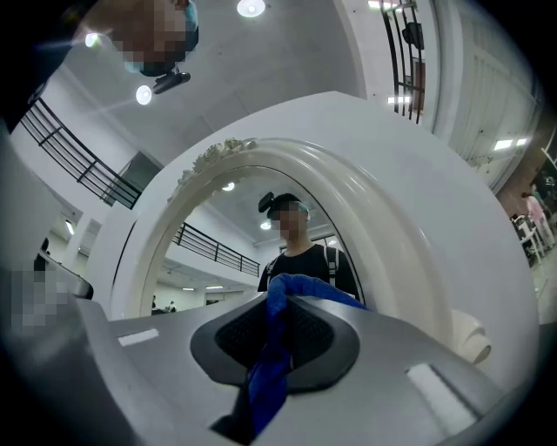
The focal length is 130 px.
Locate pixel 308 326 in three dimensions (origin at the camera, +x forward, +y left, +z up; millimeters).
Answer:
(70, -20, -64)

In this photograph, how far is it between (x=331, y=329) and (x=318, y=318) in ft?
0.039

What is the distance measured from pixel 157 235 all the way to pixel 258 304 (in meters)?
0.400

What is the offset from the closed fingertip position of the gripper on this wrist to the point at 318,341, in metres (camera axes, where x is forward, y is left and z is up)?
(-0.047, -0.031, -0.015)

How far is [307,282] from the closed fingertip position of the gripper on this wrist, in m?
0.034

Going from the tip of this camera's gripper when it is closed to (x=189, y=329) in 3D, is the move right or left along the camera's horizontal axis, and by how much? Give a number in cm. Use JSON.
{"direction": "left", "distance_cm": 3.3}

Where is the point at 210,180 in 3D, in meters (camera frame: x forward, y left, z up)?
(0.325, 0.178, 0.118)

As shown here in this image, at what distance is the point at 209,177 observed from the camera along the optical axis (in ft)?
1.043

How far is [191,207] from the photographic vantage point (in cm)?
35.8

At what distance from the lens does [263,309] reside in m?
0.089

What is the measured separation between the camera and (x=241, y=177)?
0.297m

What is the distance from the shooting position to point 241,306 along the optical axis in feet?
0.254

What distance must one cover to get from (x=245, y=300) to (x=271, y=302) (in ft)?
0.063

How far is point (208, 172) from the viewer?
12.15 inches

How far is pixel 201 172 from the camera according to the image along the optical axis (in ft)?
1.024

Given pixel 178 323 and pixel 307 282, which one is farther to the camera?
pixel 307 282

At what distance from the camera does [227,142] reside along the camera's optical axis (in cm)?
27.4

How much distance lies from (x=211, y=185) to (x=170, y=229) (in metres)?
0.185

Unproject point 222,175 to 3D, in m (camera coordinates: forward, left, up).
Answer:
(0.312, 0.138, 0.125)

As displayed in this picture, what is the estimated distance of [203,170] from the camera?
31.0 centimetres

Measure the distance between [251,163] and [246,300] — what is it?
0.248m

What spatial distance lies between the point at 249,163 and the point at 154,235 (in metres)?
0.338
